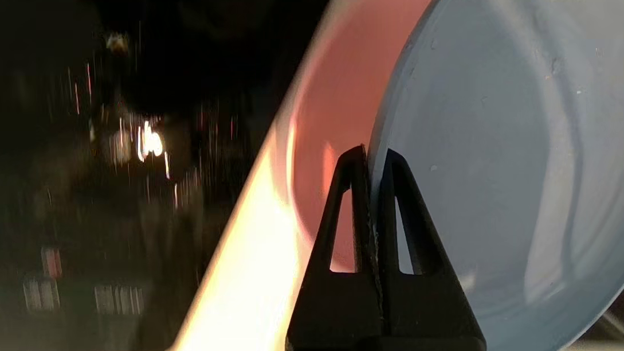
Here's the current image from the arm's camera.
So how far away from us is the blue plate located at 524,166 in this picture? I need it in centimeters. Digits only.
15.9
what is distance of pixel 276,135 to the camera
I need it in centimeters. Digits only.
18.1
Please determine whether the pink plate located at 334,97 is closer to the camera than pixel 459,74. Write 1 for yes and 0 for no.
0
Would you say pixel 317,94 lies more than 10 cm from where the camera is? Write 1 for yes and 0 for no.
1
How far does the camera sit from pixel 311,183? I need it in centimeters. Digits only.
18.0
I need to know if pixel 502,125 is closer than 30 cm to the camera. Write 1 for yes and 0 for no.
1
